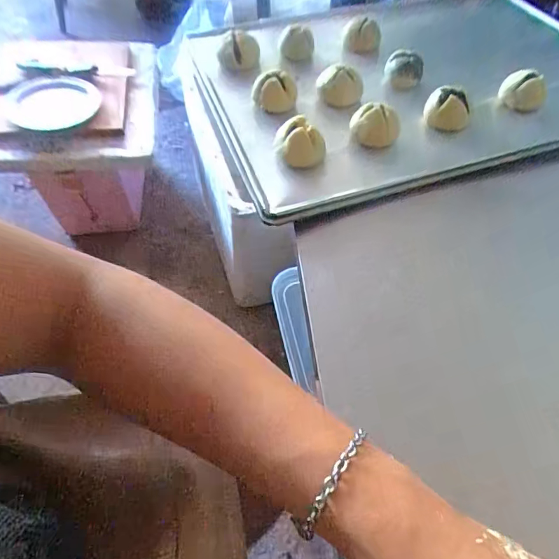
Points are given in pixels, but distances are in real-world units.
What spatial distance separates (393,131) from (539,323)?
0.223 metres

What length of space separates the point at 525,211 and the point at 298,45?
320mm

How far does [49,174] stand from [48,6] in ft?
5.115

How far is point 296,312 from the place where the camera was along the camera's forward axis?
687 mm

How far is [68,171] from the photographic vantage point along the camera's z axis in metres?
1.089

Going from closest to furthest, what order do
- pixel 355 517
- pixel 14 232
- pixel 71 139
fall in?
1. pixel 355 517
2. pixel 14 232
3. pixel 71 139

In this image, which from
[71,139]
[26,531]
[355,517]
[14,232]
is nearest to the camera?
[355,517]

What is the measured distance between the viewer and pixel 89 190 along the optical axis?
1.173 m

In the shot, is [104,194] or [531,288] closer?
[531,288]

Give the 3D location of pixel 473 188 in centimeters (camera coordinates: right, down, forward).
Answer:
(17.4, -8.2, 38.6)

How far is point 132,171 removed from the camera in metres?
1.121

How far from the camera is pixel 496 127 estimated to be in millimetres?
460

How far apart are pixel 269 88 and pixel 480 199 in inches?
9.17

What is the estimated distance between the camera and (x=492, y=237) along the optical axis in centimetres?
39.1

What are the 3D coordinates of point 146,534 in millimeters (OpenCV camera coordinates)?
(-117, 224, 378)

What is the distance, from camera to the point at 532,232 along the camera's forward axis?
0.390 metres

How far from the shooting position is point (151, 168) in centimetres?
117.8

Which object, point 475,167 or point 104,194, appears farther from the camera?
point 104,194

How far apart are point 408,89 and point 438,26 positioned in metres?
0.158

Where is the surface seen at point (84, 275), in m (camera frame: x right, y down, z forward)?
(-0.126, -0.002, 0.278)

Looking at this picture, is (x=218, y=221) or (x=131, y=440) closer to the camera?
(x=131, y=440)

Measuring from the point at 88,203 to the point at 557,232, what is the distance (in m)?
1.179

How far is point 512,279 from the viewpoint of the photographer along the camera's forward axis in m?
0.395
